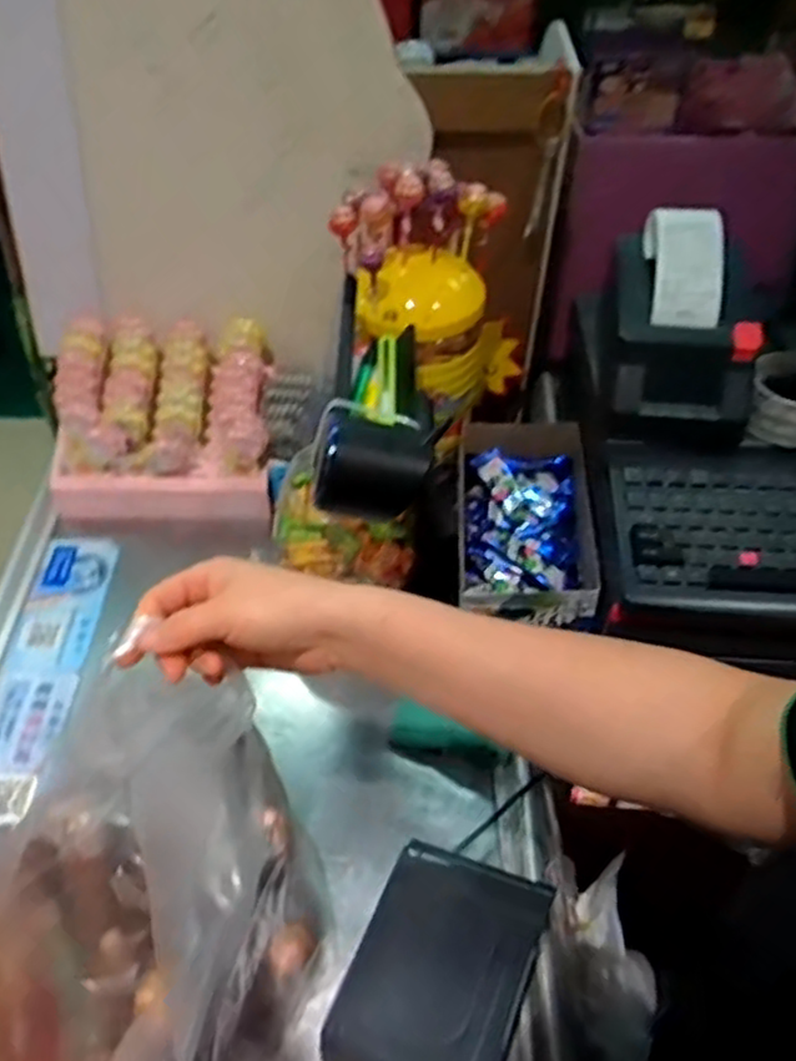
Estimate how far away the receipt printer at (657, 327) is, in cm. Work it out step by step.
Endpoints: (673, 208), (673, 440)
Real size: about 21.3 cm
Apparent size = 440 - 208 = 232 px
Focal length: about 780 px
Depth = focal length * real size / apparent size = 780 * 21.3 / 232 = 71.6 cm
